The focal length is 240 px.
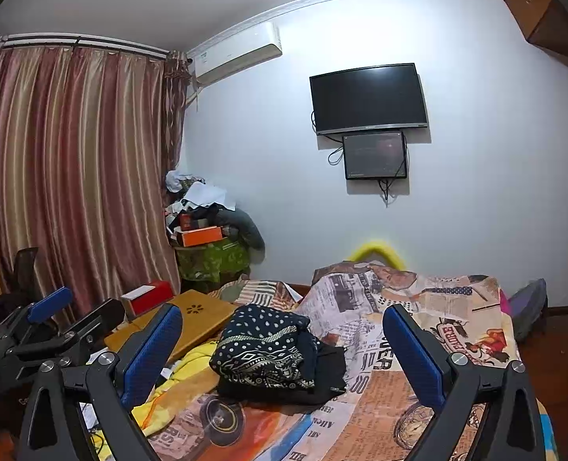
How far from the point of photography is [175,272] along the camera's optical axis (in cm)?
175.9

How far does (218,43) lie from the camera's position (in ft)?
5.422

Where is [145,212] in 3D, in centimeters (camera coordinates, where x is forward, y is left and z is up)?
(164.3, 105.2, 14.4)

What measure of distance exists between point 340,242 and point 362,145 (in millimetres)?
665

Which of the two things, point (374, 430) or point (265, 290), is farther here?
point (265, 290)

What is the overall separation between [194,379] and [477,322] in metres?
0.828

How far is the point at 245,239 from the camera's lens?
6.106 ft

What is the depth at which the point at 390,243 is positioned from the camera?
4.839 ft

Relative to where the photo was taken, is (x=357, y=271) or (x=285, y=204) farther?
(x=285, y=204)

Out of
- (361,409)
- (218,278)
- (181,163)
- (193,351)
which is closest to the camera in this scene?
(361,409)

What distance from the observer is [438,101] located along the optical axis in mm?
1128

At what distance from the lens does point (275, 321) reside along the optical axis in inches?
21.98

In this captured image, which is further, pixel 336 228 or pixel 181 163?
pixel 181 163

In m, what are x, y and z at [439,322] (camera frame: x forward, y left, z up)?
(0.595, -0.474, -0.274)

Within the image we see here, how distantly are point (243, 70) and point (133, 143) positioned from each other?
1.080m

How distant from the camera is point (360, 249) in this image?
5.120 feet

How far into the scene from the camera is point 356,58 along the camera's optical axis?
1302 millimetres

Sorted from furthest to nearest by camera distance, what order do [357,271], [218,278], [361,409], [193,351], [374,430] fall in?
1. [218,278]
2. [357,271]
3. [193,351]
4. [361,409]
5. [374,430]

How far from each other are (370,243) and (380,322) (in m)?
0.977

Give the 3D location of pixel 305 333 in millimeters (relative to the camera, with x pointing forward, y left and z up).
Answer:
(563, -54, -254)

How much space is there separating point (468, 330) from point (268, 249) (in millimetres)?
1559

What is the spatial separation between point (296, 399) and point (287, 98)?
177.2 centimetres

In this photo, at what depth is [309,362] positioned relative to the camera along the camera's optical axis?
457mm
